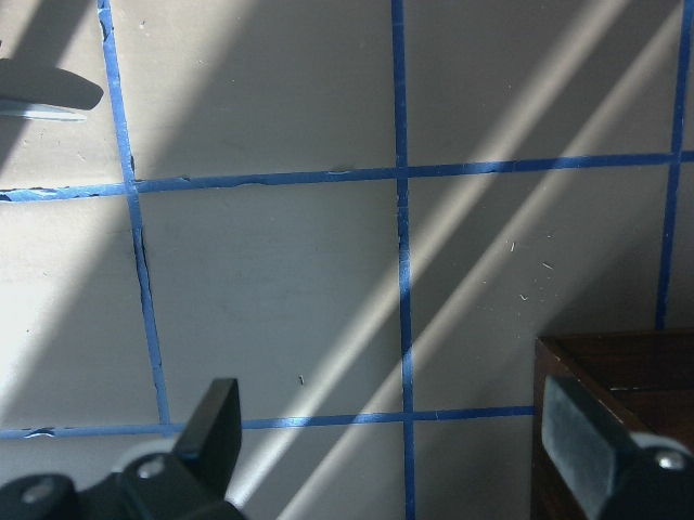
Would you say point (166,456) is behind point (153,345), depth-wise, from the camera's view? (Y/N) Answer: N
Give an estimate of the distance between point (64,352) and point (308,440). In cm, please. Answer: Just about 24.4 cm.
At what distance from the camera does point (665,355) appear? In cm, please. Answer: I'd estimate 41.5 cm.
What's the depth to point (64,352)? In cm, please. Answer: Its depth is about 47.2 cm.
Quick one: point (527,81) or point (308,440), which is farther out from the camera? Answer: That would be point (308,440).
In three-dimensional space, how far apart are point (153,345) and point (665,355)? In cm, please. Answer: 44.6 cm
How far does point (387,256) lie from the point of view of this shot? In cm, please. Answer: Approximately 45.4 cm.
